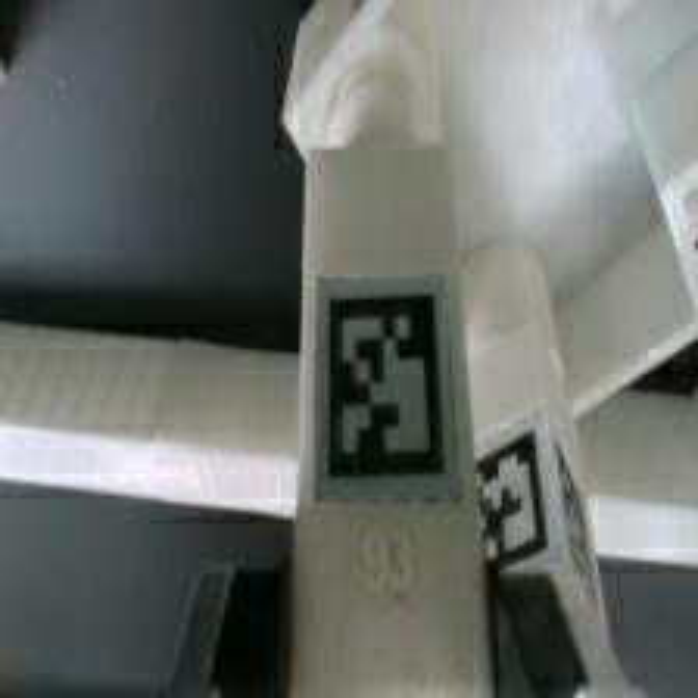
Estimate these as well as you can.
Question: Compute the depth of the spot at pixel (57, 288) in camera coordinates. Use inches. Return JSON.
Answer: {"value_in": 7.6}

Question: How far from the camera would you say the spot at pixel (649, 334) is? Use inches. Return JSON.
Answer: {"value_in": 5.8}

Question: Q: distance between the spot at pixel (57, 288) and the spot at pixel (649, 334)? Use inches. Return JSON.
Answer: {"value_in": 8.3}

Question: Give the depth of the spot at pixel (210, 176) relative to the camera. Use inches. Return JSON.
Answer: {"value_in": 6.6}

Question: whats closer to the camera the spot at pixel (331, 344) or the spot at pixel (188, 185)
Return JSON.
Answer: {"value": "spot at pixel (331, 344)"}

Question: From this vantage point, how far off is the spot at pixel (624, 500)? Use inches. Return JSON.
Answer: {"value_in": 6.8}

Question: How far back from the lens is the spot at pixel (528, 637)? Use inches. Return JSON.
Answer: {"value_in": 2.6}

